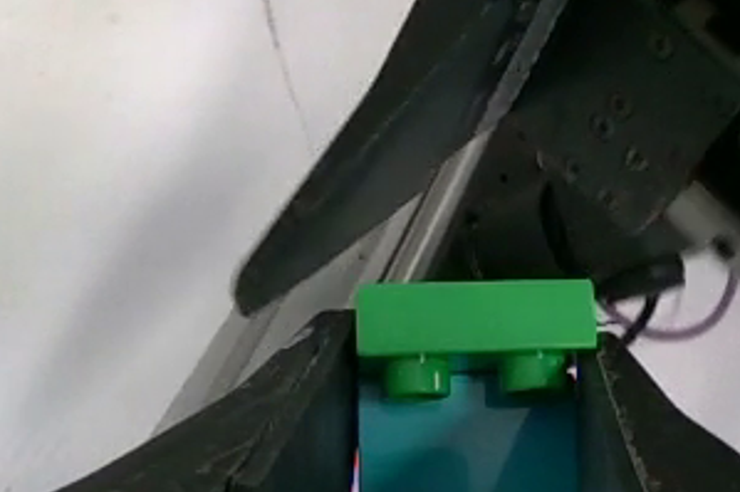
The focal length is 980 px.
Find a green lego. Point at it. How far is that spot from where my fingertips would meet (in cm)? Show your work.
Where the fingertips would meet: at (467, 347), depth ≈ 14.9 cm
Green lego: at (516, 327), depth ≈ 12.8 cm
Forward = object depth − fingertip depth = 12.8 − 14.9 = -2.1 cm
Right of the fingertips ≈ 0.7 cm
Down from the fingertips ≈ -0.5 cm
Straight-line distance = √(forward² + right² + down²) = √((-2.1)² + 0.7² + (-0.5)²) = 2.3 cm
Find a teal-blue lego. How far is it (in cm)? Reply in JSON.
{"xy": [493, 453], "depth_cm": 13.2}
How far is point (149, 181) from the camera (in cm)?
41.6
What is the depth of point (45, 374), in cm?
35.9
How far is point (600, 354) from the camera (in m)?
0.128
